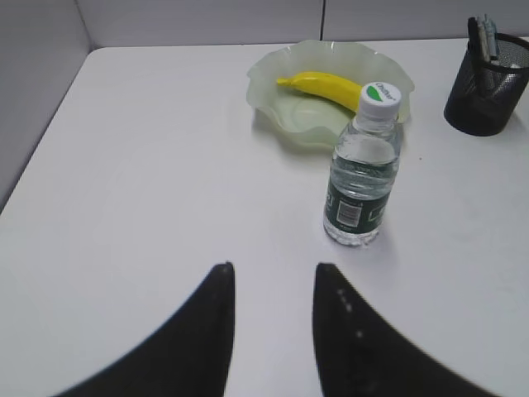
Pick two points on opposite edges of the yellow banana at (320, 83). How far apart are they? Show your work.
Actual size ≈ 3.2 cm
Endpoints: (316, 95), (324, 73)
Apparent size = √((324 − 316)² + (95 − 73)²) = 23 px
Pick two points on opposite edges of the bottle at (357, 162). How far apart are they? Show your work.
Actual size ≈ 5.4 cm
Endpoints: (333, 157), (396, 170)
Apparent size = √((396 − 333)² + (170 − 157)²) = 64 px
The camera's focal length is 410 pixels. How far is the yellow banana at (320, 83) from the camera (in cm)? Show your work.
Distance = focal length × actual size / apparent size = 410 × 3.2 / 23 = 57.0 cm
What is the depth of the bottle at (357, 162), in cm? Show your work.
Distance = focal length × actual size / apparent size = 410 × 5.4 / 64 = 34.6 cm
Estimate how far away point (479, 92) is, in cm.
49.1
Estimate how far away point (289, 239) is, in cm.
42.5
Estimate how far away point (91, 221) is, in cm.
44.5
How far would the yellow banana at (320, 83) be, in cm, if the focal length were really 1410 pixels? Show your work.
Distance = focal length × actual size / apparent size = 1410 × 3.2 / 23 = 196.2 cm
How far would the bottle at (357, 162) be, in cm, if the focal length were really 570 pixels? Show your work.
Distance = focal length × actual size / apparent size = 570 × 5.4 / 64 = 48.1 cm
